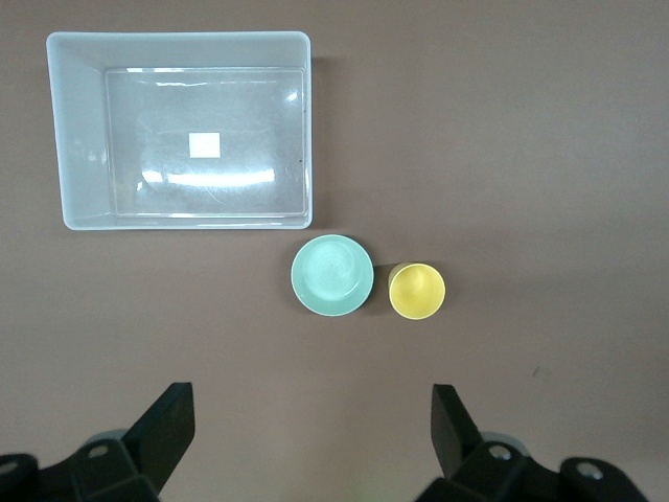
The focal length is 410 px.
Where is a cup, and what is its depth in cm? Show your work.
Location: (418, 291)
Edges: (389, 293), (445, 289)
Size in the image = √((445 - 389)² + (293 - 289)²) = 56 px
Real size ≈ 7.7 cm
Distance from the camera = focal length × real size / size in the image = 410 × 7.7 / 56 = 56.4 cm
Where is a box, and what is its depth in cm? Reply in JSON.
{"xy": [78, 157], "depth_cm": 54.5}
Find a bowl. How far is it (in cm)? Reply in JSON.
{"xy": [332, 276], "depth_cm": 63.0}
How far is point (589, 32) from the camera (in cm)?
58.6
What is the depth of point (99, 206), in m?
0.59
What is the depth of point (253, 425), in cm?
66.2
